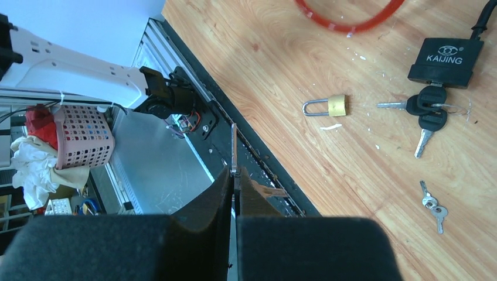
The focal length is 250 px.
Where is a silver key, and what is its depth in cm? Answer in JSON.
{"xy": [426, 134], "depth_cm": 30.2}
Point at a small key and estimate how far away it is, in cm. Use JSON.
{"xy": [439, 211], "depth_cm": 30.0}
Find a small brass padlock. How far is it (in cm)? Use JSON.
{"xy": [337, 106], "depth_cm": 36.3}
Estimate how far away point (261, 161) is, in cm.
49.7
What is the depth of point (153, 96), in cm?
47.1
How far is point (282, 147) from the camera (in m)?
0.445
